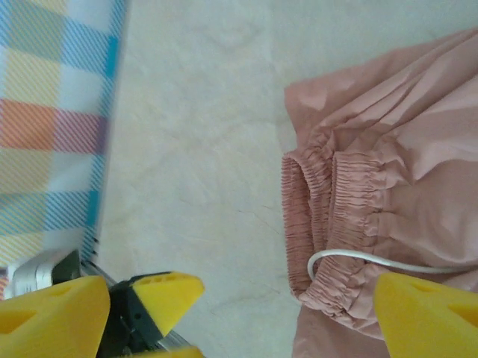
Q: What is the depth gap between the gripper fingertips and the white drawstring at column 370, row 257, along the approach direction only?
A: Roughly 12.1 centimetres
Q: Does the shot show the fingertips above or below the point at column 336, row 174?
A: Below
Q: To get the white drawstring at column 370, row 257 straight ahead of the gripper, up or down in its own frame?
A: Down
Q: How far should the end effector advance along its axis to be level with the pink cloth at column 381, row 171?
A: Roughly 15.7 centimetres
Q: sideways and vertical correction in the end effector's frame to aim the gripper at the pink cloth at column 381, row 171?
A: Right 12.1 centimetres, then down 3.0 centimetres
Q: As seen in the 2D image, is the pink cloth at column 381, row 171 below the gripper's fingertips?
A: No
